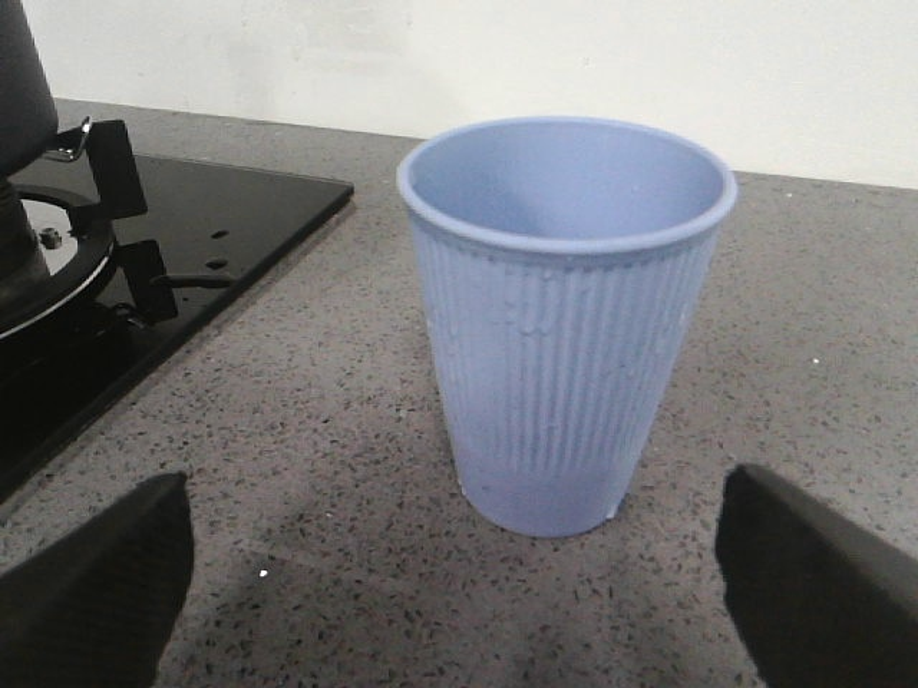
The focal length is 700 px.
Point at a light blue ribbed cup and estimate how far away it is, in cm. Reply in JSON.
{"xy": [565, 230], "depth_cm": 22.6}
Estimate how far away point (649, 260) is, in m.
0.147
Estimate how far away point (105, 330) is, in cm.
29.8
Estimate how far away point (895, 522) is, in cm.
21.8
